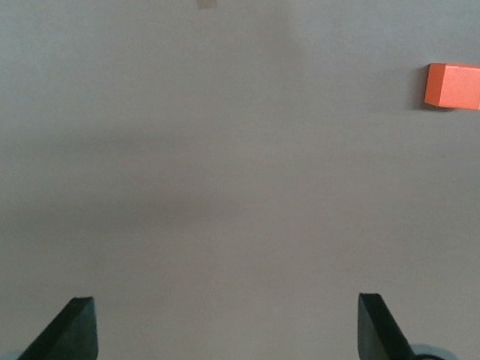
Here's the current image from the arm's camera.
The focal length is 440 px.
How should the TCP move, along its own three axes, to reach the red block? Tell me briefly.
Estimate: 9.2 inches to the right, 3.5 inches up and 13.6 inches forward.
